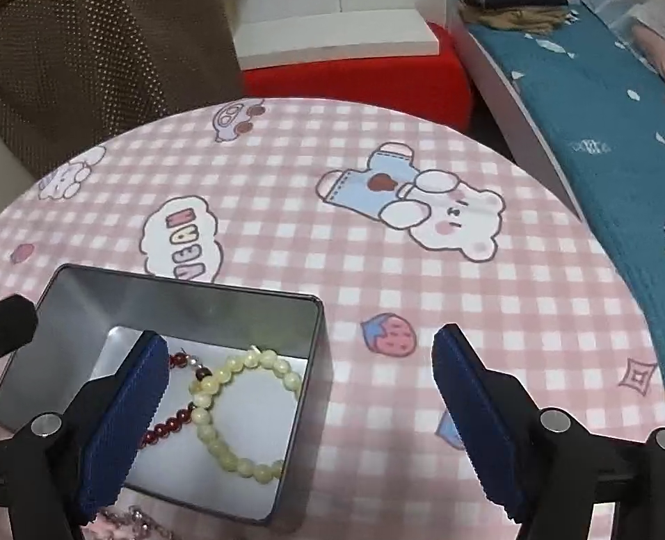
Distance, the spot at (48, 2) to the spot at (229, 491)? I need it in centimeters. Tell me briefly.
83.8 cm

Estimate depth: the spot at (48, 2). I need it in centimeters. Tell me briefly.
It's about 54.6 cm away.

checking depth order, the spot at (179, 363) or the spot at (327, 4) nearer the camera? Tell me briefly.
Closer: the spot at (179, 363)

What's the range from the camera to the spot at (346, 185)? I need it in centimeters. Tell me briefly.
That's 31.3 cm.

